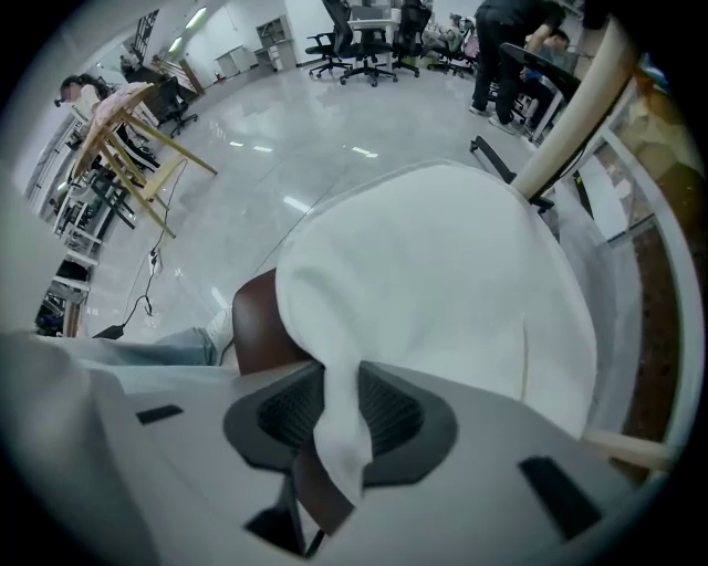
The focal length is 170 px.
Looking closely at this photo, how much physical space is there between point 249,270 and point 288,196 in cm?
38.6

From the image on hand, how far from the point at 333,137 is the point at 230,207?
2.360 feet

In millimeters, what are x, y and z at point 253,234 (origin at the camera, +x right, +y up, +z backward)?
(-403, 216, -681)

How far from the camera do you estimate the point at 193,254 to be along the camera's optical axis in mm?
713

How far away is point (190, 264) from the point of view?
2.291 ft

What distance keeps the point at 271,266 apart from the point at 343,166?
59.6cm

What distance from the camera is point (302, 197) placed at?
0.701 meters

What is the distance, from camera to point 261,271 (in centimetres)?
63.0

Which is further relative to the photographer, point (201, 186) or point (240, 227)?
point (201, 186)

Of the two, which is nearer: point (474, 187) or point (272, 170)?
point (474, 187)

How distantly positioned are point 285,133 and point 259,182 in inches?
20.55

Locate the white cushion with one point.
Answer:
[443,289]

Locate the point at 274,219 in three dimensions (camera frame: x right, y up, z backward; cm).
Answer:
(-30.7, 28.3, -68.7)

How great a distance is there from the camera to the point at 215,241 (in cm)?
70.9

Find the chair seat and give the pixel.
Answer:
(258, 326)

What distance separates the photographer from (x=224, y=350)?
501 millimetres

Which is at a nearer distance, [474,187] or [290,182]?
[474,187]

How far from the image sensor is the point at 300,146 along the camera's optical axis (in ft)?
2.701

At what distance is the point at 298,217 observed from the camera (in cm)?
67.4
